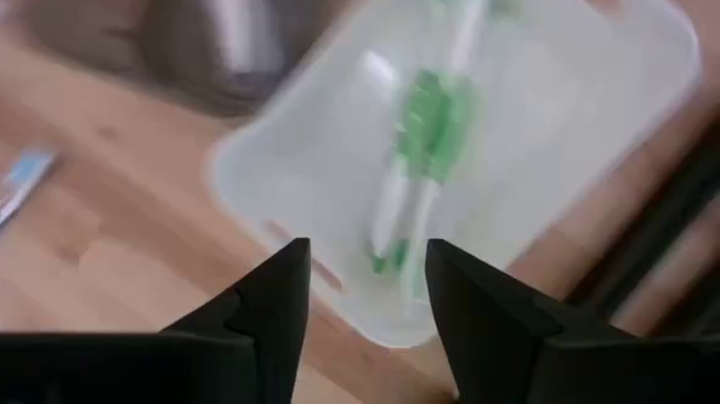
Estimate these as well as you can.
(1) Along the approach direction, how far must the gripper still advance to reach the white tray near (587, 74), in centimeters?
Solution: 15 cm.
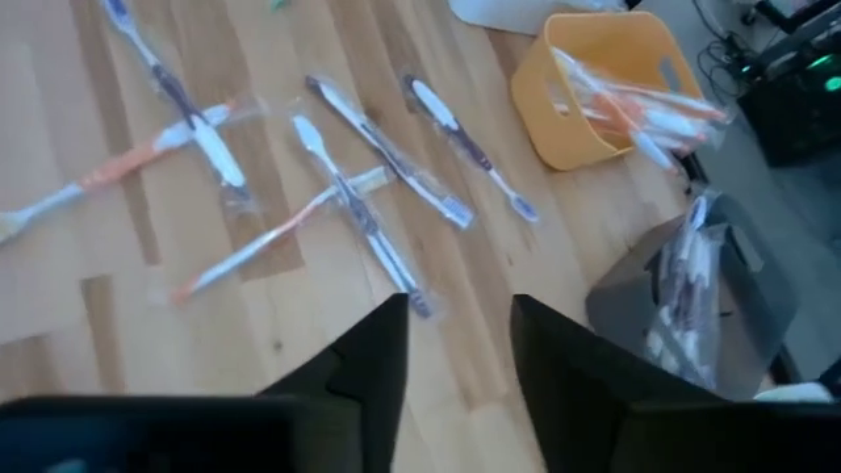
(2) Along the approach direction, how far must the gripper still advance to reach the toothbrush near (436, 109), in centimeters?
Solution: 32 cm.
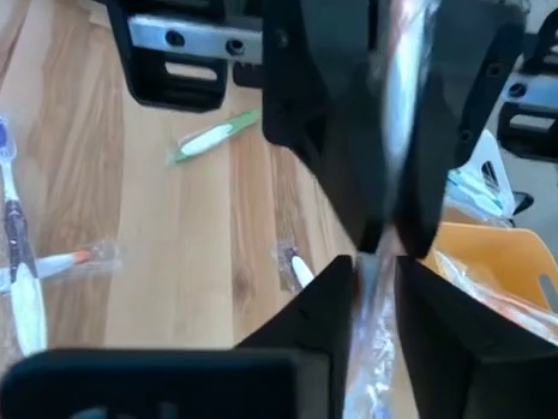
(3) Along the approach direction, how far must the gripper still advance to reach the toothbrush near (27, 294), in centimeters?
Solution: 10 cm.
